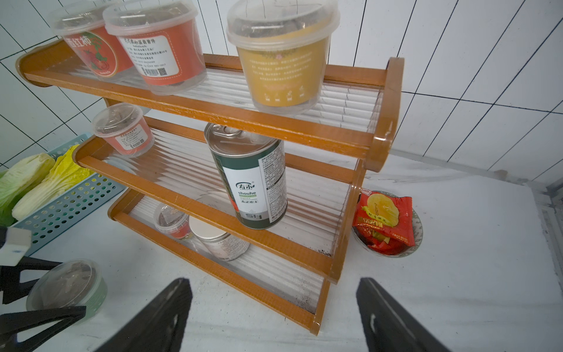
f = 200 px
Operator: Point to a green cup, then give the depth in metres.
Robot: (69, 288), 0.281 m
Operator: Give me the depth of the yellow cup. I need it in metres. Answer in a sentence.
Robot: Seen from the camera, the yellow cup lies at a depth of 0.130 m.
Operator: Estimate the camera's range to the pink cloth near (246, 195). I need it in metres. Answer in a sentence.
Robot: No pink cloth in view, so I can't say.
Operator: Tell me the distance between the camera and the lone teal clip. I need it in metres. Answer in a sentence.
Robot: I can't see the lone teal clip here.
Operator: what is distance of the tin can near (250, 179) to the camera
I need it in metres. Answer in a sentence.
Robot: In camera coordinates, the tin can near (250, 179) has a depth of 0.187 m.
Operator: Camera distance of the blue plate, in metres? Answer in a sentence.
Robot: There isn't a blue plate in this view.
